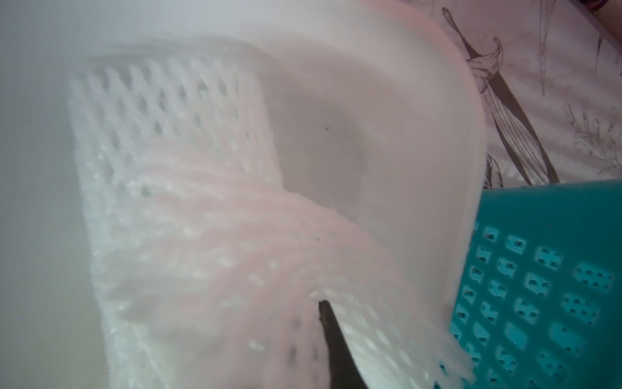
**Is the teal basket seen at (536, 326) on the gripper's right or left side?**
Looks like right.

